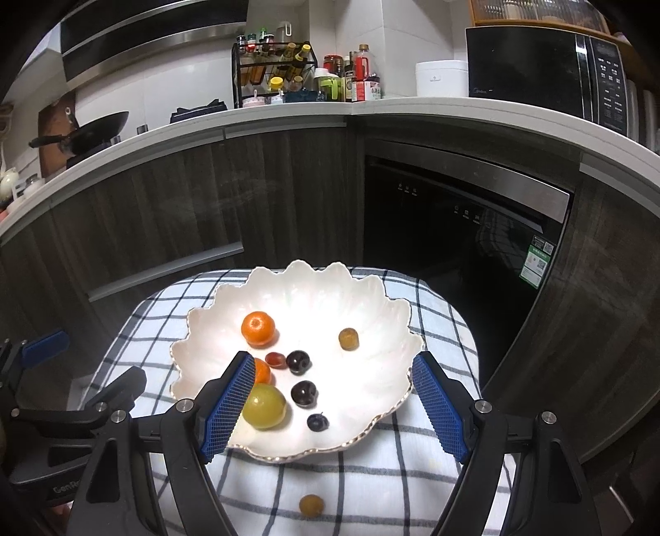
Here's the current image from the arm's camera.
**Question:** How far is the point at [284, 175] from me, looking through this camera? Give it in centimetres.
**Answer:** 67.7 centimetres or so.

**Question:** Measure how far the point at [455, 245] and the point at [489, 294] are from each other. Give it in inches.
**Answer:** Around 5.1 inches.

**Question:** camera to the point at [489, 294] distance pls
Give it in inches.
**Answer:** About 17.9 inches.

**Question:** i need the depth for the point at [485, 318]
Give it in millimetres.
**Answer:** The camera is 480 millimetres from the point at [485, 318].

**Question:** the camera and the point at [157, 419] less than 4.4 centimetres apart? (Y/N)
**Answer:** N

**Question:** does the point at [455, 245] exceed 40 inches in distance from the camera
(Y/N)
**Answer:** N

